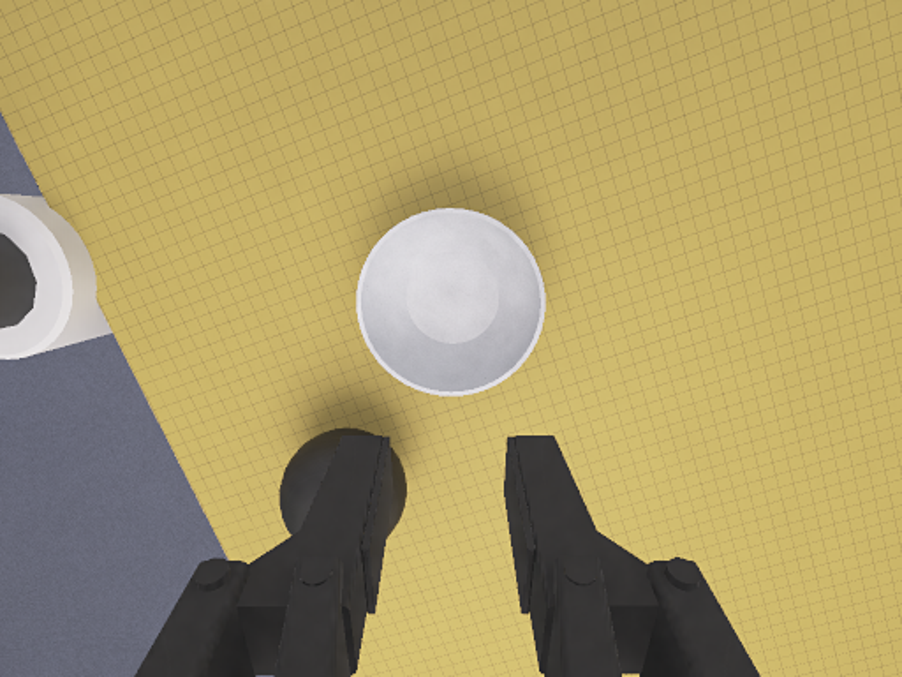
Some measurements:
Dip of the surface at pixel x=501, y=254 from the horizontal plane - 52 deg
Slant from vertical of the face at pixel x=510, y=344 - 33 deg
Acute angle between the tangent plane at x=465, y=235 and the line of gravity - 39 deg
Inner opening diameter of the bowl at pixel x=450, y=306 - 8.8 cm
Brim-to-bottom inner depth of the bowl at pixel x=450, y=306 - 2.9 cm
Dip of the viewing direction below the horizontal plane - 78 deg
